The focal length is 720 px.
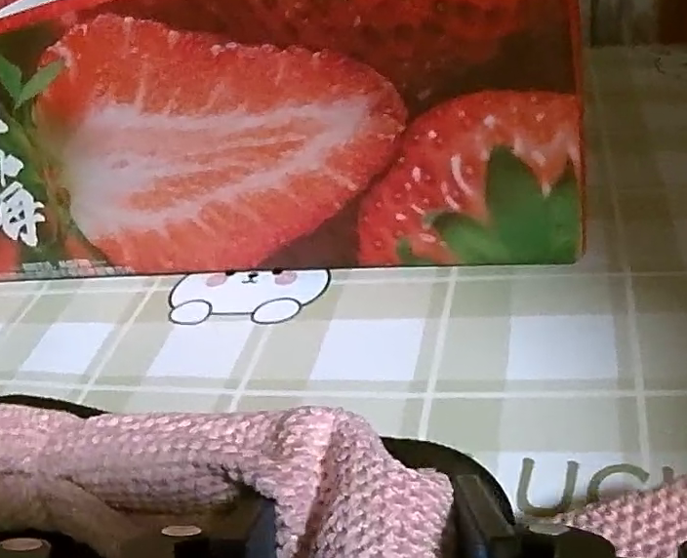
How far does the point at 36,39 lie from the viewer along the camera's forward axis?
0.880 feet

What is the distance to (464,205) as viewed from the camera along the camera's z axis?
0.269 meters

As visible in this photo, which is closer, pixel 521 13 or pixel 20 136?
pixel 521 13

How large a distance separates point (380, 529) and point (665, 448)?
11.5 cm

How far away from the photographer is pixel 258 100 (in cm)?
26.3

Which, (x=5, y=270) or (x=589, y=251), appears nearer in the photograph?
(x=589, y=251)

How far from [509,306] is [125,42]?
0.577ft

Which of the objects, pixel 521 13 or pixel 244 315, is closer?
pixel 521 13

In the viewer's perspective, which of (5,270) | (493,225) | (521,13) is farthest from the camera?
(5,270)

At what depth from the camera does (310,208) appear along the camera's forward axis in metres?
0.287

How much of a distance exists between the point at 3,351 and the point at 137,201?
94 mm

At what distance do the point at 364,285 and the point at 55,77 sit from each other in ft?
0.507

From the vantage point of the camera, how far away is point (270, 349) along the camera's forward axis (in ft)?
0.892

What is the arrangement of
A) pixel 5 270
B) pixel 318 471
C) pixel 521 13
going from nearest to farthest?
pixel 318 471 < pixel 521 13 < pixel 5 270

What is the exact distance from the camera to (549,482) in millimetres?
195

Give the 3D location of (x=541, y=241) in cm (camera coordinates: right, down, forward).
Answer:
(7.5, -1.5, 27.0)

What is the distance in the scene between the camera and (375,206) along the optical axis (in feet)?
0.915

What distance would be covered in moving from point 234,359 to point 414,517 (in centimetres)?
15.9

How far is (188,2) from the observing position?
245 millimetres

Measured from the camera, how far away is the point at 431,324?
0.264 meters

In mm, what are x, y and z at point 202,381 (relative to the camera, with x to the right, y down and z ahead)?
(-52, 38, 265)

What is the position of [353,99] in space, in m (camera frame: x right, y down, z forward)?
(0.003, -0.064, 0.254)

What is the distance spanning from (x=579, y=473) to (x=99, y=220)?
231mm
